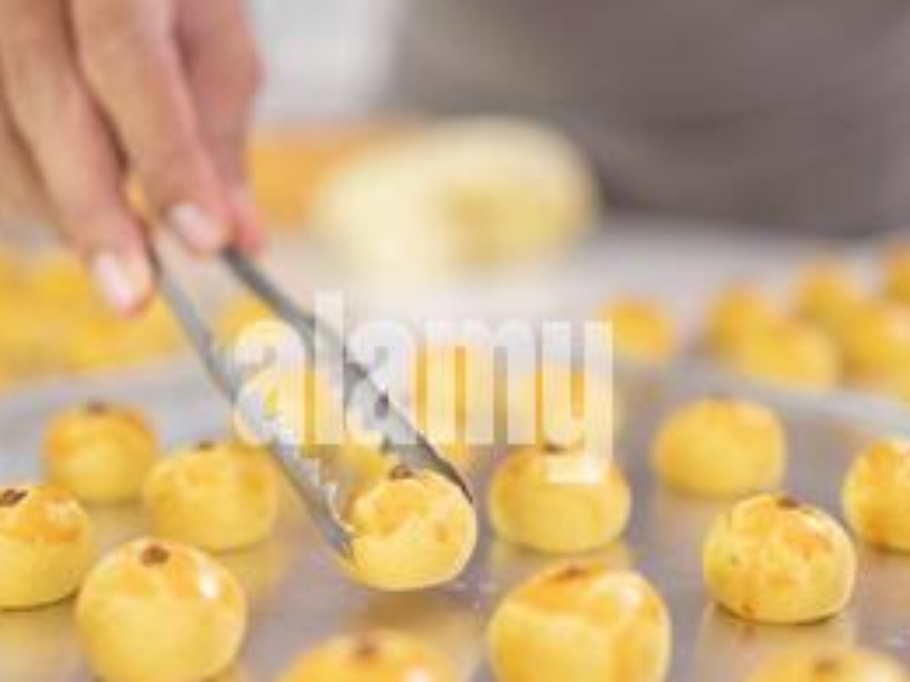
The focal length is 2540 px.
Q: Give the depth of point (866, 351) relative to the camera. Give it in m. No need to be exact.
A: Point (866, 351) sits about 0.76 metres away.
Q: Please report the distance between the lens and point (747, 564). Give it in m. No need to be exact.
A: Close to 0.54 metres.
Q: Give the depth of the metal tongs relative to the camera. Give it in m. No need to be exact.
A: That's 0.56 metres.
